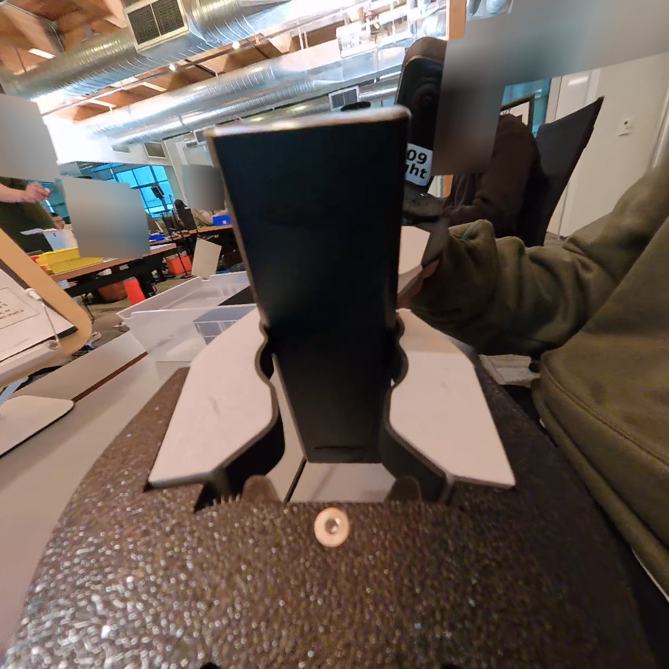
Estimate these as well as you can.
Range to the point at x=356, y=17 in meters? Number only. 3.99
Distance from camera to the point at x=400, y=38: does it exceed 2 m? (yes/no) Yes.
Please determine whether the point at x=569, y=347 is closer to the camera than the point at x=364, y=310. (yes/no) No.
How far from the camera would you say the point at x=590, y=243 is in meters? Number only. 0.31
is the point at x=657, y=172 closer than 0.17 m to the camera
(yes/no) No.
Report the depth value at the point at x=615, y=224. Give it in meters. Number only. 0.29
